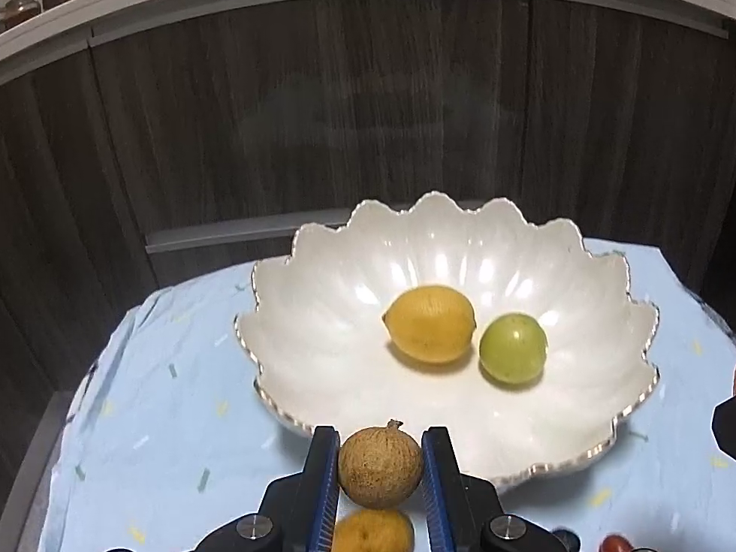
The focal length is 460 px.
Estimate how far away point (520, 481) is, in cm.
20.5
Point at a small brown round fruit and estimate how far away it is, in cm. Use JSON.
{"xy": [380, 464], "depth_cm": 10.8}
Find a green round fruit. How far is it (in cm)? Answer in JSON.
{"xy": [511, 351], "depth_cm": 30.0}
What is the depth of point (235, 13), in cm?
46.4
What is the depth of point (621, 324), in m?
0.30
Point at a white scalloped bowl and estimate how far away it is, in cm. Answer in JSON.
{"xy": [574, 353], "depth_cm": 33.1}
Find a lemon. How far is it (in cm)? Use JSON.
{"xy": [429, 324], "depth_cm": 31.0}
